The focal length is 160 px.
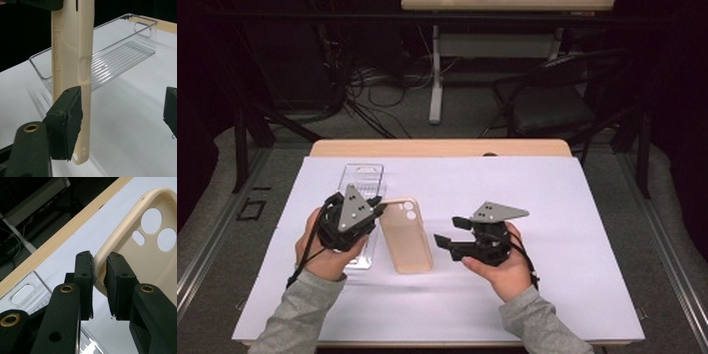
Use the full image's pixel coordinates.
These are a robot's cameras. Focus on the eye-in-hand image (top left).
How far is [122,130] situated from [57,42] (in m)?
0.15

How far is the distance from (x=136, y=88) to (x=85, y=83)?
18.4 centimetres

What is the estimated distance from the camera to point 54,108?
7.7 centimetres

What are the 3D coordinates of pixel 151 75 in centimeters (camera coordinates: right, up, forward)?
(12.6, 2.6, 30.7)

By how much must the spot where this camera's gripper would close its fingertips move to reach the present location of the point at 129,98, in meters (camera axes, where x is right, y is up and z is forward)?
(0.049, -0.011, 0.168)

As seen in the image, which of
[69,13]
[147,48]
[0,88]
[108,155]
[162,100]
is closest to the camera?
[69,13]

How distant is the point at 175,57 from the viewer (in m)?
0.33

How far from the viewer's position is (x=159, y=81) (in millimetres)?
289

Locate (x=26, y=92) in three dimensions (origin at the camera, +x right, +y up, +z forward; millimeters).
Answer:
(-134, -9, 371)

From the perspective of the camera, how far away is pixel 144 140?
216 millimetres

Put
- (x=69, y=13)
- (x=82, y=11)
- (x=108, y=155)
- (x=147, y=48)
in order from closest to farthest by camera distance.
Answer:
(x=82, y=11), (x=69, y=13), (x=108, y=155), (x=147, y=48)

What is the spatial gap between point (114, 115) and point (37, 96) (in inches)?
6.93

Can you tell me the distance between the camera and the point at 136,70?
0.33m

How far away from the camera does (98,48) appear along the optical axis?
437mm

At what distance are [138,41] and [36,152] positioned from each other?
384mm

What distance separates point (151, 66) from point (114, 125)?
0.528 feet

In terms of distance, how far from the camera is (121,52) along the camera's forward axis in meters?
0.39

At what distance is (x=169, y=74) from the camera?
0.29 m

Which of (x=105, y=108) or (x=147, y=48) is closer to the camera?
(x=105, y=108)

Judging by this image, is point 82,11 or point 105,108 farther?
point 105,108

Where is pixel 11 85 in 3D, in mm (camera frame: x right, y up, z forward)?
(-180, 6, 404)

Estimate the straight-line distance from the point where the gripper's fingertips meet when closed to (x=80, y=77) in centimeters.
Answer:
4.1

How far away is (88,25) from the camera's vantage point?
121 mm

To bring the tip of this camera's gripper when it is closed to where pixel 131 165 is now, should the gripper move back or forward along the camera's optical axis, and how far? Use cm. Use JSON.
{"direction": "forward", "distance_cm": 8.7}

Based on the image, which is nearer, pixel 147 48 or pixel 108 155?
pixel 108 155

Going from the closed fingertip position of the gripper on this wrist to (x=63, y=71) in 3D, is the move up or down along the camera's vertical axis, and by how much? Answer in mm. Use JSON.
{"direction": "up", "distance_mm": 27}

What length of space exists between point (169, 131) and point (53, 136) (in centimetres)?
19.7
